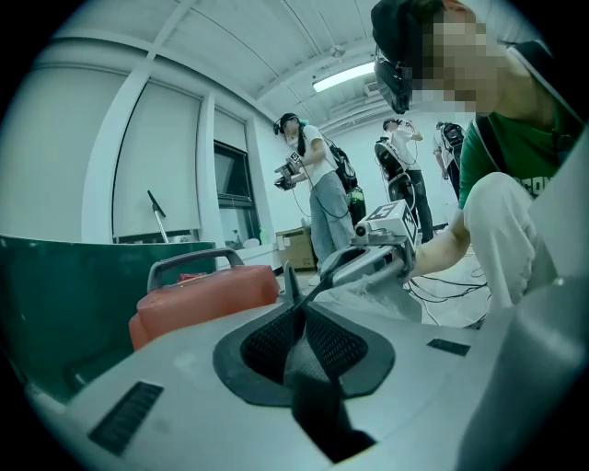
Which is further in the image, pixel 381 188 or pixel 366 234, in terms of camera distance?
pixel 381 188

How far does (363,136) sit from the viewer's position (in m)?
2.338

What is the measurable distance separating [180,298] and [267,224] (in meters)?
1.799

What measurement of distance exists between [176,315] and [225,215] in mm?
1720

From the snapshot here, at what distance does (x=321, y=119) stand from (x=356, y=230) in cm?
338.2

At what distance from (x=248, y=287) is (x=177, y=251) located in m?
0.467

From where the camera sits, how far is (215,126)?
142.7 cm

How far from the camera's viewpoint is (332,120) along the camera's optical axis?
2.178 m

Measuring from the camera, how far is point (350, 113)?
200.6 cm

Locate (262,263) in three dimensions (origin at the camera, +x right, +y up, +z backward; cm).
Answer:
(-38.2, -32.2, -156.8)

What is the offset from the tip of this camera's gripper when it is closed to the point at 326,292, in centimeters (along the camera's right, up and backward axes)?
(2.4, -0.6, -2.9)

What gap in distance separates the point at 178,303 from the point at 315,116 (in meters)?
3.443

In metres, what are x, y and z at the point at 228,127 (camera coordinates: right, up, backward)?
(-0.978, 1.584, -1.616)

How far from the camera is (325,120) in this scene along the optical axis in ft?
7.552

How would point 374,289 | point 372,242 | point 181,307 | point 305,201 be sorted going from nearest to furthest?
point 181,307, point 374,289, point 372,242, point 305,201

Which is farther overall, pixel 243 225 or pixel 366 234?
pixel 243 225

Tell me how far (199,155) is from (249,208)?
94.6cm

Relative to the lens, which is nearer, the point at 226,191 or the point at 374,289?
the point at 374,289

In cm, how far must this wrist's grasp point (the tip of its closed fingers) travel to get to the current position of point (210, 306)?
7.8

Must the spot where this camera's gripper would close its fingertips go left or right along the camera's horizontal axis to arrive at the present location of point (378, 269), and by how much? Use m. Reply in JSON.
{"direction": "right", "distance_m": 0.099}

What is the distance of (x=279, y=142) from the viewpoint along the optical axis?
2.393 meters

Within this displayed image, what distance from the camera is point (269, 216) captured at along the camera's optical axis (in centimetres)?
182.7

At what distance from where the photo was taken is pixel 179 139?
1014 millimetres

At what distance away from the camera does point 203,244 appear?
52.6cm

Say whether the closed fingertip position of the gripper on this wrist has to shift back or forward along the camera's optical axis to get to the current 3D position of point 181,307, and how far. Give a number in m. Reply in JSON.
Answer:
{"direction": "back", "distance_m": 0.030}

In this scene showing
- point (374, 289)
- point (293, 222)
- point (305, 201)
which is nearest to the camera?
point (374, 289)

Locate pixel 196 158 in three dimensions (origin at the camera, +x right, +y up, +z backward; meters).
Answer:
(-1.058, 0.824, -1.190)
